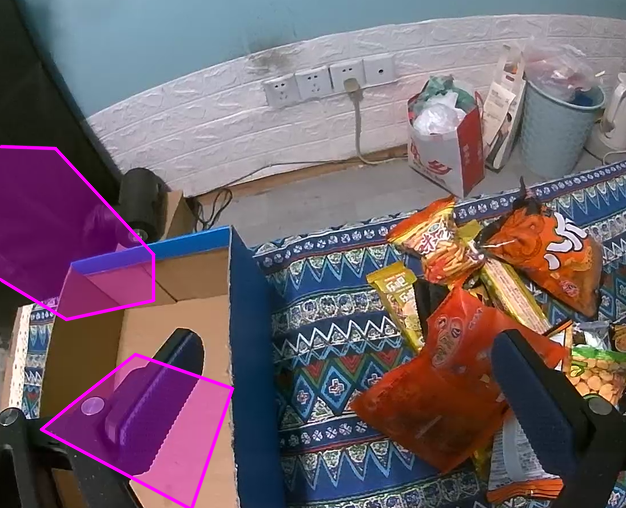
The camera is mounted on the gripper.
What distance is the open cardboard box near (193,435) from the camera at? Roughly 32.2 cm from the viewpoint.
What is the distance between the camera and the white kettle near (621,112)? Maybe 72.6 cm.
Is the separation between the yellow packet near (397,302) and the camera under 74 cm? Yes
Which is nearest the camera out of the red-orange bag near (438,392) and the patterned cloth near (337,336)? The red-orange bag is nearer the lens.
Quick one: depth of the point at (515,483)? Roughly 19.6 cm.
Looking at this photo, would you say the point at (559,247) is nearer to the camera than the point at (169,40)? Yes
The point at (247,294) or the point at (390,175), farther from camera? Looks like the point at (390,175).
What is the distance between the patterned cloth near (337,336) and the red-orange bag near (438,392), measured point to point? It's about 12.8 cm.
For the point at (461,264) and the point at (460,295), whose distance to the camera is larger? That's the point at (461,264).
